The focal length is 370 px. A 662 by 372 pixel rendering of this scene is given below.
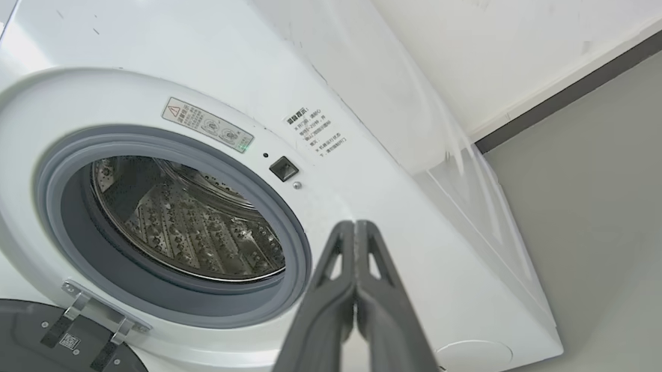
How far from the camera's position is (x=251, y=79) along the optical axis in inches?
12.12

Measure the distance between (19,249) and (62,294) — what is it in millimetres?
92

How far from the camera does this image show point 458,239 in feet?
1.258

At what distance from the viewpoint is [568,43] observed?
80.4 cm

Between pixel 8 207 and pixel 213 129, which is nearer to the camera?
pixel 213 129

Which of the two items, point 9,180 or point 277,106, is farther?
point 9,180

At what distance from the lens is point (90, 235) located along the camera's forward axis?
53.3 centimetres

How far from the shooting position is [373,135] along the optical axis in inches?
12.88

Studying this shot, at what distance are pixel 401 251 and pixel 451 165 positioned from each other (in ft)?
0.647

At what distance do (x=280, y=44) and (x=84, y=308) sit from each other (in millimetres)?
514

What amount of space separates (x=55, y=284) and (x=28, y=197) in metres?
0.175

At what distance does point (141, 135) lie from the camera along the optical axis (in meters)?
0.376

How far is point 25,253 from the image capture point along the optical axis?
20.40 inches

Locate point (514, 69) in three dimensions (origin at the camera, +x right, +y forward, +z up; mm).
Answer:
(428, 855, 273)

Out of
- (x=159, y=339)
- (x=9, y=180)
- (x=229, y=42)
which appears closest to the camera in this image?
(x=229, y=42)

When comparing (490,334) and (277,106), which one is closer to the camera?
(277,106)

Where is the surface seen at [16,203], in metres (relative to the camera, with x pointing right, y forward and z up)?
(-0.389, 0.463, -0.022)

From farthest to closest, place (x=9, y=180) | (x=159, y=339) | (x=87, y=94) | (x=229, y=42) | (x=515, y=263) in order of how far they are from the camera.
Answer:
(x=159, y=339), (x=515, y=263), (x=9, y=180), (x=87, y=94), (x=229, y=42)

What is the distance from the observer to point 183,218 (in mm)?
816

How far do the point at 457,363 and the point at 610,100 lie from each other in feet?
2.227

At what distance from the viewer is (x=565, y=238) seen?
2.119 ft

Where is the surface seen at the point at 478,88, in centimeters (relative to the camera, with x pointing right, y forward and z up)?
(35.9, 89.6, 23.7)

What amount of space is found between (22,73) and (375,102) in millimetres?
321
